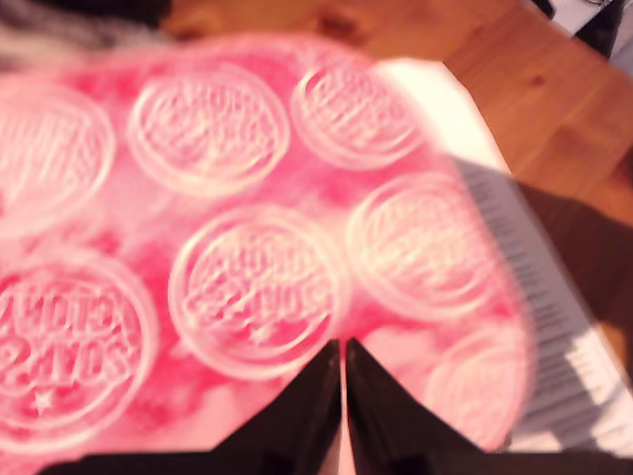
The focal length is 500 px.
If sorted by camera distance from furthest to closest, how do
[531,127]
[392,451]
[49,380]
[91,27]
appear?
1. [531,127]
2. [91,27]
3. [49,380]
4. [392,451]

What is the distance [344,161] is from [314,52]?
0.059m

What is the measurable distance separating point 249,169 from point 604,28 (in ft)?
3.947

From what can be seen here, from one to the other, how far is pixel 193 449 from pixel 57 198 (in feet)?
0.300

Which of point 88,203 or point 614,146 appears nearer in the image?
point 88,203

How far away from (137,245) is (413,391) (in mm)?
101

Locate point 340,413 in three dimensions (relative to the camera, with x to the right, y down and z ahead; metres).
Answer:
(0.006, 0.041, 0.116)

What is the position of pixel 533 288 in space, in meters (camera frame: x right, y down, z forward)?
(0.127, 0.030, 0.292)

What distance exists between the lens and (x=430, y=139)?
20.8cm

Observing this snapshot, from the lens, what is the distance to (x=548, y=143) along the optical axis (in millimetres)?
349

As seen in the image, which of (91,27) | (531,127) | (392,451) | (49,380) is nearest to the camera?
(392,451)

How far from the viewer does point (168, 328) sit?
0.154 metres

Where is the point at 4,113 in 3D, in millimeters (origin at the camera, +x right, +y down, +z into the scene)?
(-109, -43, 178)

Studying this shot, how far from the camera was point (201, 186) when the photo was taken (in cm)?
17.8

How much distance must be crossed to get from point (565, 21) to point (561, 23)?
0.012 m

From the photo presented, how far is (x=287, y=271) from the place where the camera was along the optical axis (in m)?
0.170

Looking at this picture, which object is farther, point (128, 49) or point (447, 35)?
point (447, 35)

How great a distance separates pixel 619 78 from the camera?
39.2cm

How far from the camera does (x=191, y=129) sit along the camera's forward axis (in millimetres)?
188

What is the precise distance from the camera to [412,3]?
15.57 inches

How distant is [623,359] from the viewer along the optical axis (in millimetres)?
279

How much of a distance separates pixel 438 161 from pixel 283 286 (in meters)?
0.085

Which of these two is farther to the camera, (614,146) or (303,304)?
(614,146)
